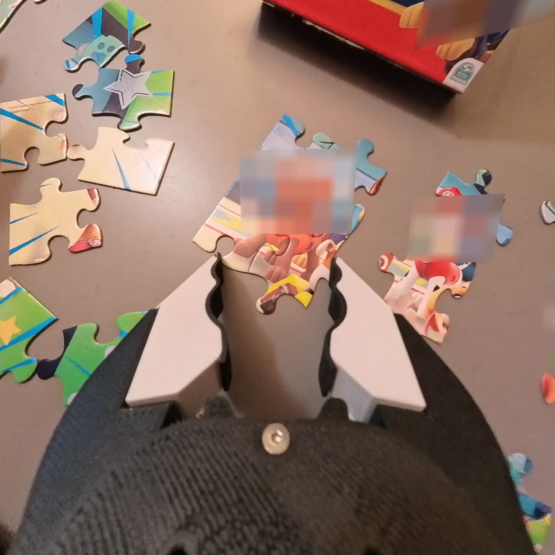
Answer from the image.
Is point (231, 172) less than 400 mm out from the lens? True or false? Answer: True
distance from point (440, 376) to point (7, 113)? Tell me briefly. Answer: Around 310 mm, point to point.
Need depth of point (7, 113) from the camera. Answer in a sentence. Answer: Point (7, 113) sits about 174 mm away.
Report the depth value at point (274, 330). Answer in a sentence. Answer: Its depth is about 146 mm.
